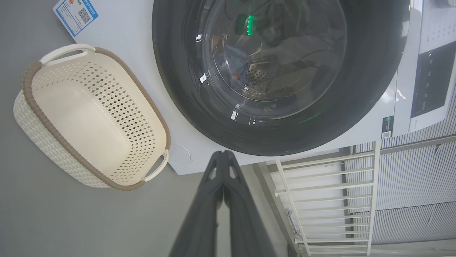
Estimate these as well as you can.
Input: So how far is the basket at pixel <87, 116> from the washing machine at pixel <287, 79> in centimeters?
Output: about 49.9 centimetres
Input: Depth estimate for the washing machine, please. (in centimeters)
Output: about 40.6 centimetres
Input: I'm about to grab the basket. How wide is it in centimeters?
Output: about 28.5 centimetres
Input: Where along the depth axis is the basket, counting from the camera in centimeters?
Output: about 42.7 centimetres
